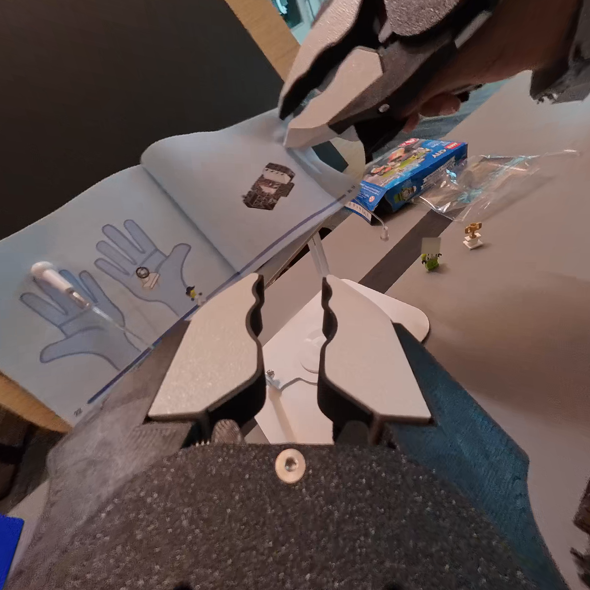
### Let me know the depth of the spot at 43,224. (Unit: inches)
5.4

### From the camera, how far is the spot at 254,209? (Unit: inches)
6.9

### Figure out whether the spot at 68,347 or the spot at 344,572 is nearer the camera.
spot at 344,572

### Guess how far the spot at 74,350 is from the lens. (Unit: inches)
5.6

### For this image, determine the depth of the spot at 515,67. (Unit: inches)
6.1

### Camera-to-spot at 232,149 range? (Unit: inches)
7.1

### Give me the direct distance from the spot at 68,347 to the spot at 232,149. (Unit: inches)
6.4

